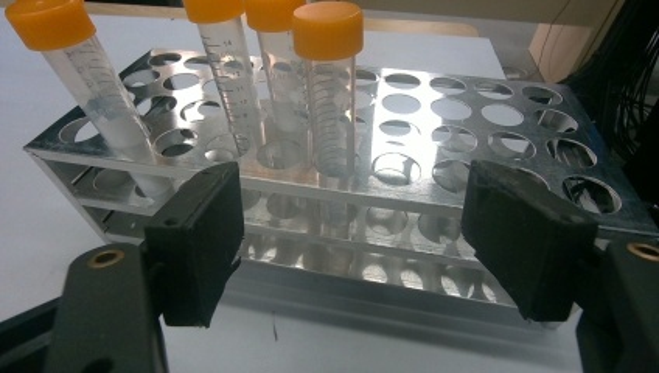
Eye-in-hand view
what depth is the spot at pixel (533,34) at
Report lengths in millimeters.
About 2038 mm.
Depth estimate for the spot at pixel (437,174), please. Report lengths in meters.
About 0.13 m.
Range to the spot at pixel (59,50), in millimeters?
Approximately 111 mm.
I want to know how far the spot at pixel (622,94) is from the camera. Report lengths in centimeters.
112 cm, roughly.
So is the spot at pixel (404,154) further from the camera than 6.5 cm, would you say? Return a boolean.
True
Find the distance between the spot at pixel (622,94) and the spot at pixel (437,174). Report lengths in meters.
1.40 m
